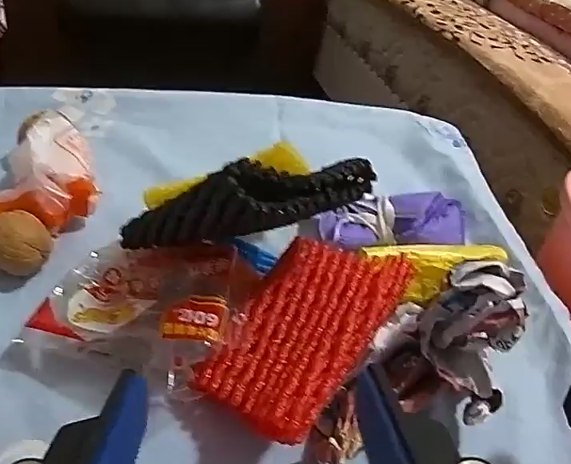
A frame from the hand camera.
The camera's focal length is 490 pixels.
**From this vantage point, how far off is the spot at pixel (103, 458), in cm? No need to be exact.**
8 centimetres

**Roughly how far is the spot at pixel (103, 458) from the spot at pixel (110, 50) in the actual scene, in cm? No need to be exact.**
135 centimetres

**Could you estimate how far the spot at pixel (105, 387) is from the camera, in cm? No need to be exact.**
19 centimetres

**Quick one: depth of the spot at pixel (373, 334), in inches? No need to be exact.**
8 inches

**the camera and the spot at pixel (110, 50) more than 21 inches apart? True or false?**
True

